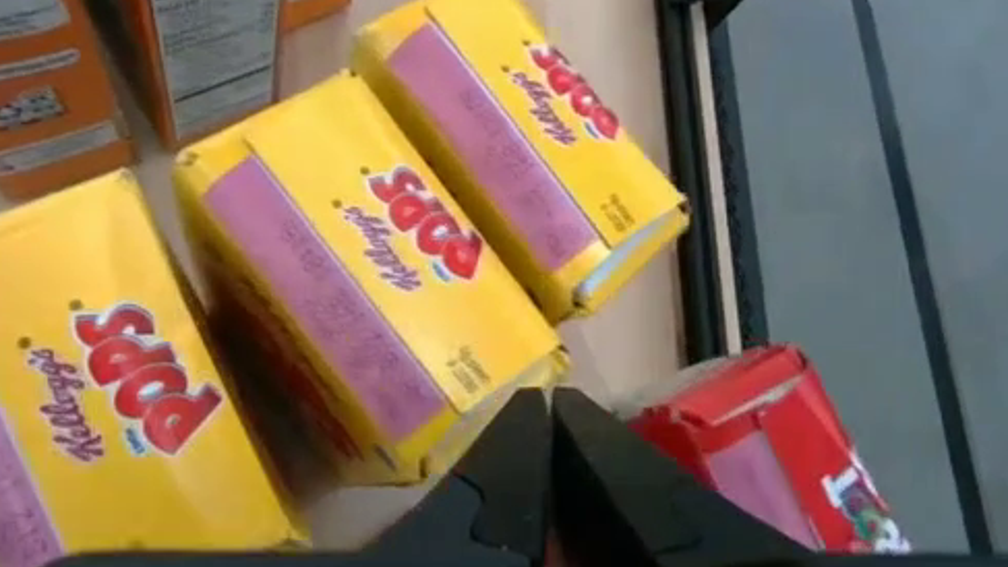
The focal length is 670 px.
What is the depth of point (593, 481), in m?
0.076
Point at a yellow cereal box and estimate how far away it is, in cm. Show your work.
Position in the image: (576, 207)
Endpoints: (413, 2), (631, 276)
Size in the image = sqrt((631 - 413)^2 + (276 - 2)^2) = 350 px
Real size: about 7.0 cm
Depth = focal length * real size / size in the image = 670 * 7.0 / 350 = 13.4 cm
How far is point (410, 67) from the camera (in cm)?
13.2
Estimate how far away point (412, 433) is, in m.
0.112
